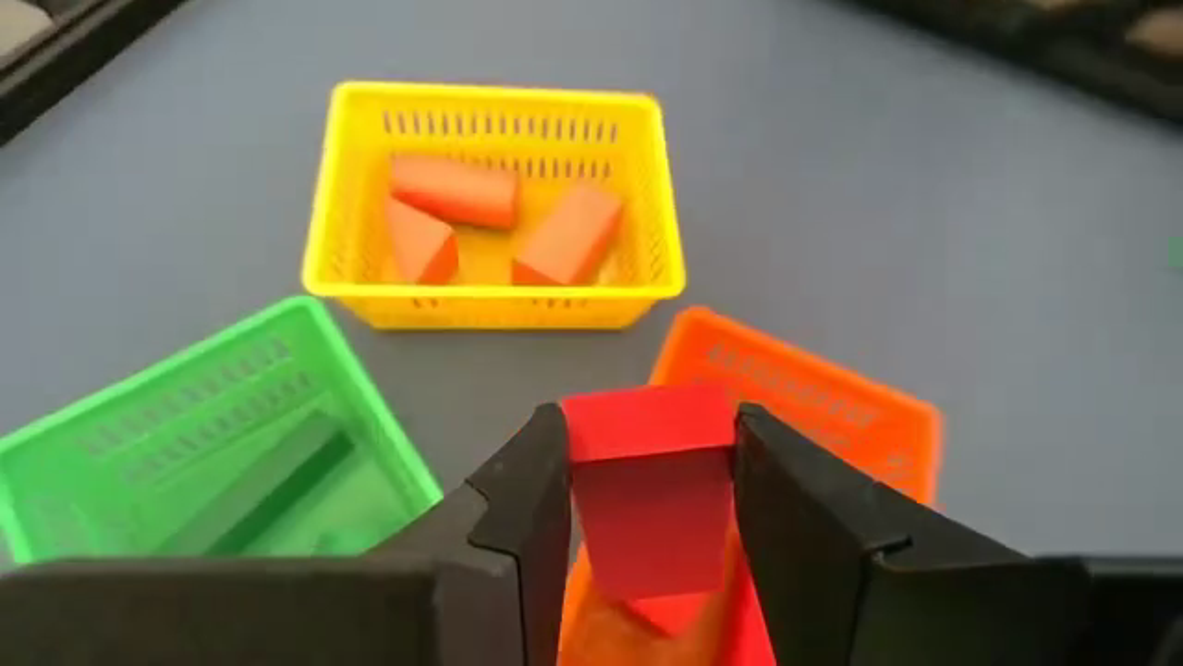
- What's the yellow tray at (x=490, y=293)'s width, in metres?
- 0.156 m
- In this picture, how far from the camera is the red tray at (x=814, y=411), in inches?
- 10.4 in
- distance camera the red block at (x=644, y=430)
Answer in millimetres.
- 107 mm
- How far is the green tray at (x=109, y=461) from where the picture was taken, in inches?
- 8.5 in
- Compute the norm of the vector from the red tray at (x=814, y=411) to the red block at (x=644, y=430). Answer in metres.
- 0.182 m
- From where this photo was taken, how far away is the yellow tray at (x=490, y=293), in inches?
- 9.9 in
